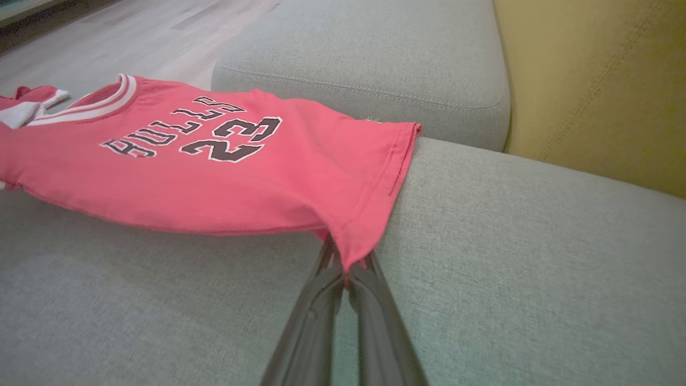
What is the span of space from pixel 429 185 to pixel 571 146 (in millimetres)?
259

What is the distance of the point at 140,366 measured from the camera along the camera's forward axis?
149 millimetres

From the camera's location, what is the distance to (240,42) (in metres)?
0.496

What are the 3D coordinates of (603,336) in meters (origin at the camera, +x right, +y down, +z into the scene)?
(0.169, 0.080, 0.163)

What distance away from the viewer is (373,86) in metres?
0.424

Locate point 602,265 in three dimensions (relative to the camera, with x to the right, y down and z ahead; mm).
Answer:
(199, 40, 196)

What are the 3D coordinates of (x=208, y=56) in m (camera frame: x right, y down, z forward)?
(-0.635, -0.746, 1.223)

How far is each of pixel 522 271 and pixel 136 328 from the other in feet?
0.861

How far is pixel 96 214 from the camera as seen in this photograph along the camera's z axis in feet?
0.603

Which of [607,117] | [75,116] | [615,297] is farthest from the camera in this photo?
[607,117]

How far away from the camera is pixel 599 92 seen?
29.3 centimetres

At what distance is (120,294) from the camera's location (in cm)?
17.3

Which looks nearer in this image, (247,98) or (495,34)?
(247,98)

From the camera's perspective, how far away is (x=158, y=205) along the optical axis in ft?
0.613

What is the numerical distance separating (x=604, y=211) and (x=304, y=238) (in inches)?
10.83

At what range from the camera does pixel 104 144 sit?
9.68 inches

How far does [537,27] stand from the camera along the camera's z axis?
0.433 m

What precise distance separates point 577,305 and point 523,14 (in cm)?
60.4

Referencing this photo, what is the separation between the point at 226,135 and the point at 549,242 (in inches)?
12.13

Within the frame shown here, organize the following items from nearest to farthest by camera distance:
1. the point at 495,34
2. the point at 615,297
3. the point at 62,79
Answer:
the point at 615,297 < the point at 495,34 < the point at 62,79

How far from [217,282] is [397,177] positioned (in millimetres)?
166

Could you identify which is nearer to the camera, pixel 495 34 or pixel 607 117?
pixel 607 117

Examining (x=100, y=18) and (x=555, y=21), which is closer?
(x=555, y=21)
